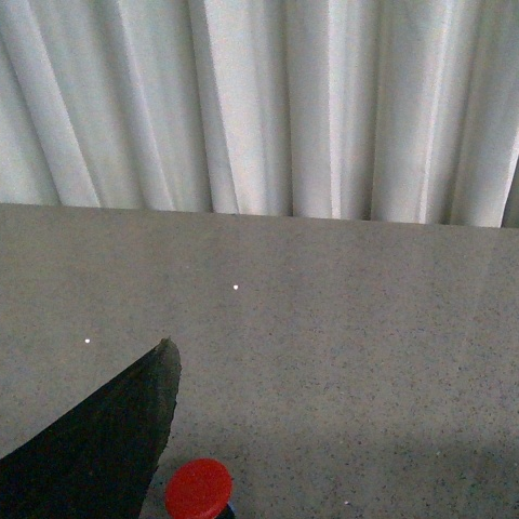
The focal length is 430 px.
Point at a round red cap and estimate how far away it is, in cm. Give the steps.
Location: (199, 490)
Endpoints: (165, 488), (231, 488)
Size in pixels = 231 - 165 = 66 px
Physical size ~ 3.9 cm
Distance = focal length * physical size / size in pixels = 430 * 3.9 / 66 = 25.4 cm
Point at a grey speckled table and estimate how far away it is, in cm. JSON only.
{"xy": [345, 293], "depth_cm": 54.1}
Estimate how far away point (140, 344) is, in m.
0.462
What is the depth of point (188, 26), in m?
0.575
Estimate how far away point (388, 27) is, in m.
0.559
